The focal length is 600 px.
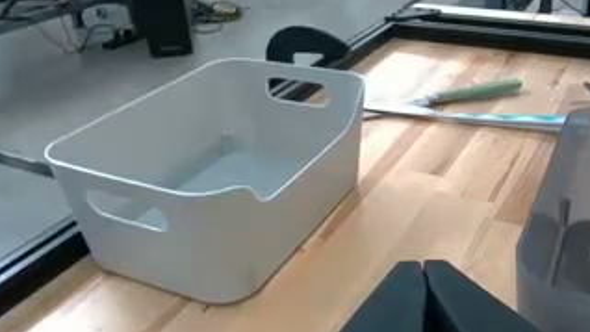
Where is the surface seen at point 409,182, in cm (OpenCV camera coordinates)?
(9.0, 1.3, 46.5)

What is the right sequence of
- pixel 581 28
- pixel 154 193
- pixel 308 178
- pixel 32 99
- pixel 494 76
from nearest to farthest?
1. pixel 154 193
2. pixel 308 178
3. pixel 494 76
4. pixel 581 28
5. pixel 32 99

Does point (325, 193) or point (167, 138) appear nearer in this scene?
point (325, 193)

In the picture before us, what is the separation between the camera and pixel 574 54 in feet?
2.222

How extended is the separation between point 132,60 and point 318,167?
3.411 metres

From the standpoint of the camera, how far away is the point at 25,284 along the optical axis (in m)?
0.383

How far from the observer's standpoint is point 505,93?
0.599 metres

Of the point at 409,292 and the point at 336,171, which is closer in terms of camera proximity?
the point at 409,292

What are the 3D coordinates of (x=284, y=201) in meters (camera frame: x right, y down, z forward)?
(-0.005, 0.022, 0.367)

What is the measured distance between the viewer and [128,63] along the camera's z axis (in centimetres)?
355.9

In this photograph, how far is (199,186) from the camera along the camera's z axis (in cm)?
48.5

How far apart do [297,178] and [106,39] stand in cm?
384.3

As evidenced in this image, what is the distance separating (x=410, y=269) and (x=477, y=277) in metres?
0.281

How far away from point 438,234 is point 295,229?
0.097 m

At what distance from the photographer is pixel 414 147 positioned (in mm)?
515

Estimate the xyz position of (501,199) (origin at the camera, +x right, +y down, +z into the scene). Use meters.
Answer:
(0.153, 0.025, 0.429)

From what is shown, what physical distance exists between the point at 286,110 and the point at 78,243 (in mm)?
184

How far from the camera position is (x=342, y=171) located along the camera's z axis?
1.420 feet

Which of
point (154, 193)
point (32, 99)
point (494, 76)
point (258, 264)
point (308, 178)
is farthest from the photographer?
point (32, 99)

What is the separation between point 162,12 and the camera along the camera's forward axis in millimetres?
3565

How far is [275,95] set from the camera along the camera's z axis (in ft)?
1.658

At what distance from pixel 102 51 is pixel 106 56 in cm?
13.2
